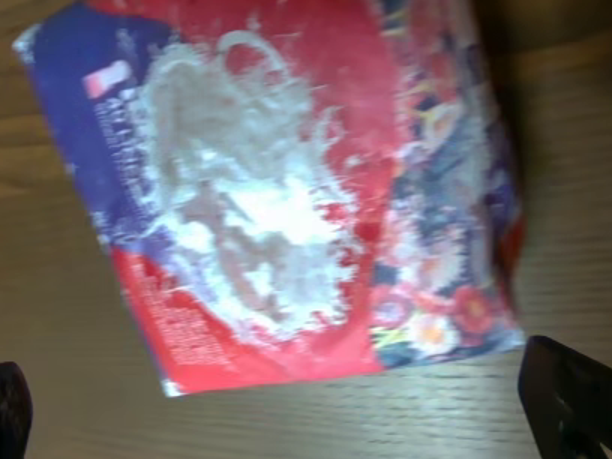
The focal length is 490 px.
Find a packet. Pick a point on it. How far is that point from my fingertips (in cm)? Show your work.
Where the fingertips would meet: pixel (258, 392), depth: about 9.5 cm
Packet: pixel (261, 86), depth: about 11.8 cm
Forward = object depth - fingertip depth = 11.8 - 9.5 = 2.3 cm
Right of the fingertips: about 0.1 cm
Down from the fingertips: about -6.6 cm
Distance = sqrt(forward^2 + right^2 + down^2) = sqrt(2.3^2 + 0.1^2 + (-6.6)^2) = 7.0 cm
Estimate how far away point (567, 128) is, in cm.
14.8
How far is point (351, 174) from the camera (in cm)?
11.9
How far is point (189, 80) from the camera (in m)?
0.124
